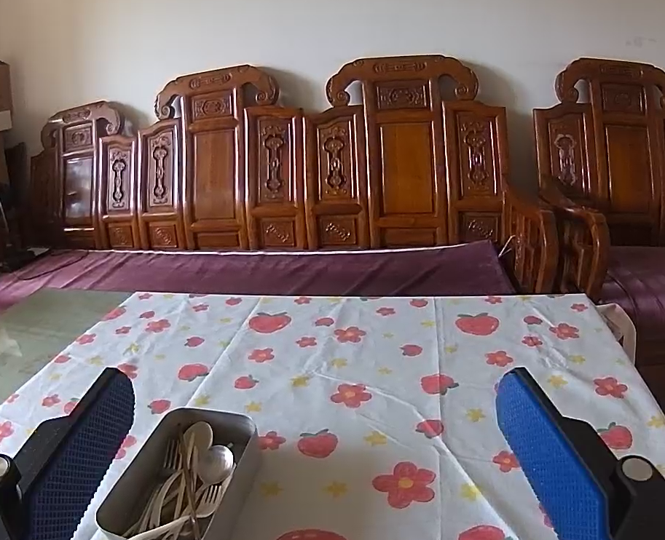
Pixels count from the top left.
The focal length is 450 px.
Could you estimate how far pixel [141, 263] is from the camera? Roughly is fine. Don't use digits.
One hundred fifty-three centimetres.

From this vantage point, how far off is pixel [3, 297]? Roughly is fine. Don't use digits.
One hundred twenty-nine centimetres.

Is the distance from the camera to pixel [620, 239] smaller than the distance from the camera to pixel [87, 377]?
No.

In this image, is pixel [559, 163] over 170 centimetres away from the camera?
No.

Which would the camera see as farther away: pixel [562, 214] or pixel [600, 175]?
Pixel [600, 175].

